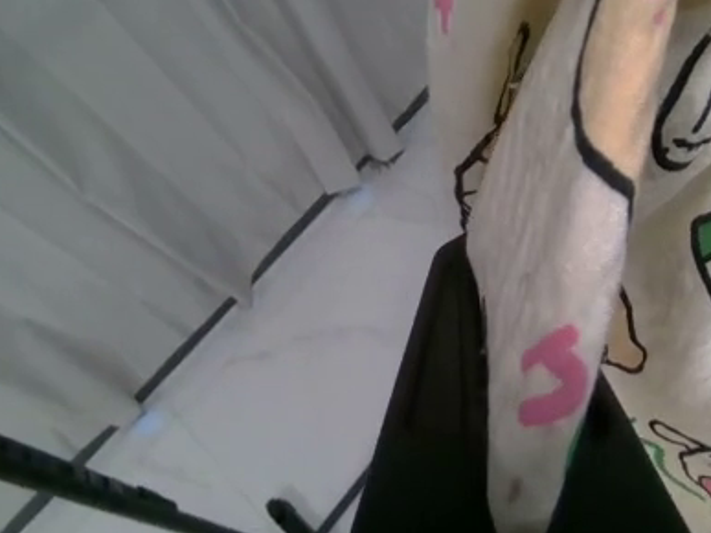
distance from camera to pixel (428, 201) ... 1.53m
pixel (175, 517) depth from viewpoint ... 0.76m
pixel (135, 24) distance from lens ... 1.24m
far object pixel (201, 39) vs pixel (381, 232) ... pixel (381, 232)
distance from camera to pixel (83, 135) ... 1.26m
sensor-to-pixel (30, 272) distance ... 1.31m
